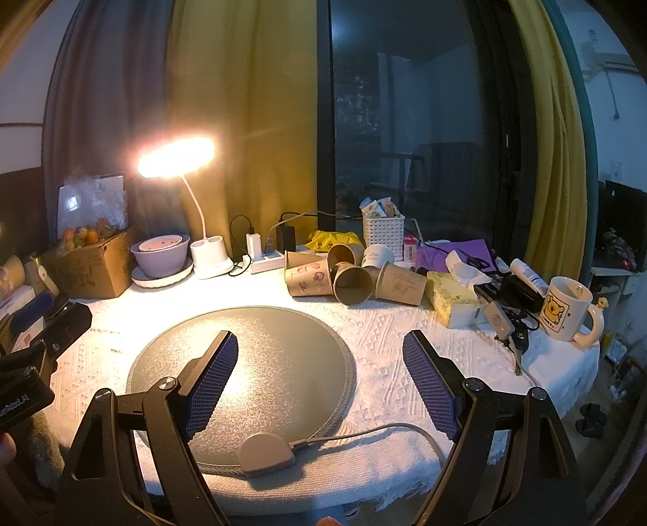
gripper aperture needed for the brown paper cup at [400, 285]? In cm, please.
~5.7 cm
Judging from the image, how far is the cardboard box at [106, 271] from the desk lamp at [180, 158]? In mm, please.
~300 mm
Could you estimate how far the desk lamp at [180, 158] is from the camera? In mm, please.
~402 mm
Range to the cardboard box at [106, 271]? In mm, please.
~401 mm
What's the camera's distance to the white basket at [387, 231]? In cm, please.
~59.6 cm
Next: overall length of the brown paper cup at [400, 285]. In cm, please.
~8.3 cm
